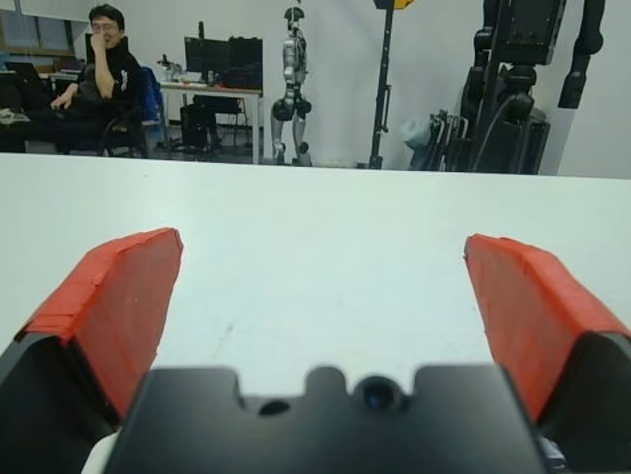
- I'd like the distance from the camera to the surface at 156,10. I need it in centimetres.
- About 363.4 cm from the camera.
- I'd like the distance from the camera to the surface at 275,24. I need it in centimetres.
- About 291.5 cm from the camera.
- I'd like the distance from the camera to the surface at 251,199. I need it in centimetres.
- About 49.4 cm from the camera.
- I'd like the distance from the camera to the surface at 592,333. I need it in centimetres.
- About 7.2 cm from the camera.
